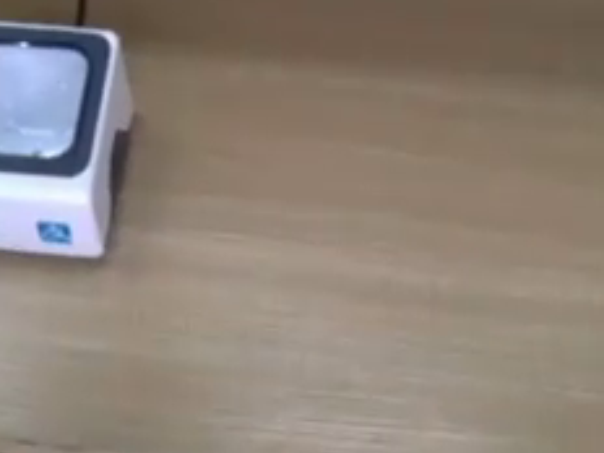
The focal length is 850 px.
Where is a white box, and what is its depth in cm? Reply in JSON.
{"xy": [35, 108], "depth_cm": 43.3}
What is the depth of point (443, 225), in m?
0.48
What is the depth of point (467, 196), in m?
0.49
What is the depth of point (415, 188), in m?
0.49
